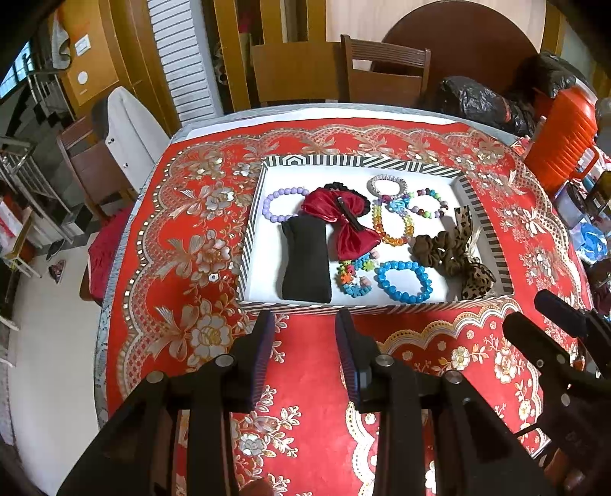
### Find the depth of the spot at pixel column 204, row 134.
Approximately 459mm.

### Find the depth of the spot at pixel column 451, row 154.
Approximately 406mm.

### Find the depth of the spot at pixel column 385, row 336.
Approximately 231mm.

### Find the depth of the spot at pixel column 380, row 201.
Approximately 314mm.

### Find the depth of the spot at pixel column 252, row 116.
Approximately 490mm.

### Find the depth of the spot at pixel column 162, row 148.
Approximately 740mm.

